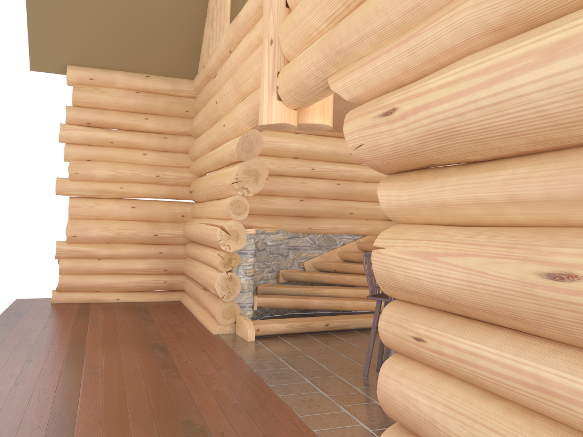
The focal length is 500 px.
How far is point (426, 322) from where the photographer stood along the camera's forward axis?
2616mm

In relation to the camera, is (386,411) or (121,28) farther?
(121,28)

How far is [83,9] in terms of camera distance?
344 inches

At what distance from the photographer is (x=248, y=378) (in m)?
5.20

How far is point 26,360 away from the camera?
5.57 m

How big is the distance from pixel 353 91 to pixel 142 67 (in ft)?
23.7

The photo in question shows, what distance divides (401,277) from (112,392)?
320cm

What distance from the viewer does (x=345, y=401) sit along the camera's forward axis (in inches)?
181

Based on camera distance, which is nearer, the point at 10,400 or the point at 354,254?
the point at 10,400

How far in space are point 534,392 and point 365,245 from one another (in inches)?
286

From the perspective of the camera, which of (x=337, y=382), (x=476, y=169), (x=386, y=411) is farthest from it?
(x=337, y=382)

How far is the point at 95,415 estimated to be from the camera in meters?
4.10

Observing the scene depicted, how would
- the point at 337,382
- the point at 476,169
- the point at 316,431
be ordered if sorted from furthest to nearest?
1. the point at 337,382
2. the point at 316,431
3. the point at 476,169

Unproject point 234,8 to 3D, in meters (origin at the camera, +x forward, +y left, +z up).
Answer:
(9.37, 1.06, 3.90)

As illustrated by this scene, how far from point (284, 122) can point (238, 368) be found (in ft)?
8.84

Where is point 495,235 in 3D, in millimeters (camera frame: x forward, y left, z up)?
(2202, -888, -76)

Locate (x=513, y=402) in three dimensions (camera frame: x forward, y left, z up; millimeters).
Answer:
(2146, -942, -783)

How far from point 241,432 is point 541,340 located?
256cm

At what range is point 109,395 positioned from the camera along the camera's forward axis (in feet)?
15.0

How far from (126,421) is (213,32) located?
713 centimetres

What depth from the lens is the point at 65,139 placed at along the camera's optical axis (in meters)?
9.19

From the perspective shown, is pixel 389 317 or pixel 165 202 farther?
pixel 165 202

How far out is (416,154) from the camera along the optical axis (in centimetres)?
275
